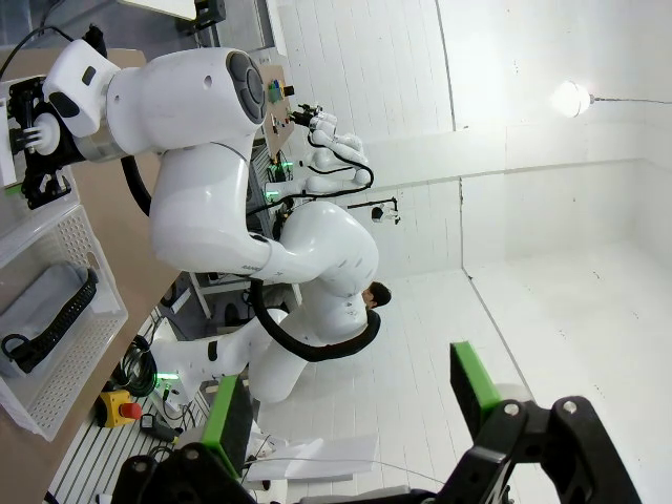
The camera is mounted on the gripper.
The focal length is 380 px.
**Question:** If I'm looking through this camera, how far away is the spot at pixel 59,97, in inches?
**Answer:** Approximately 9.2 in.

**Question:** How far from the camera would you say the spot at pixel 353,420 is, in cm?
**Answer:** Approximately 267.5 cm.

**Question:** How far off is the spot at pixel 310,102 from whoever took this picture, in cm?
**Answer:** Approximately 345.4 cm.

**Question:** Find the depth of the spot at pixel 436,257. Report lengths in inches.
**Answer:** Approximately 160.0 in.

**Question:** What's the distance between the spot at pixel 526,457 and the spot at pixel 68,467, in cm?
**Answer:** Approximately 79.3 cm.

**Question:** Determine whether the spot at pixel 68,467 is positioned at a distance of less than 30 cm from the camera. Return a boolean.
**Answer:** False

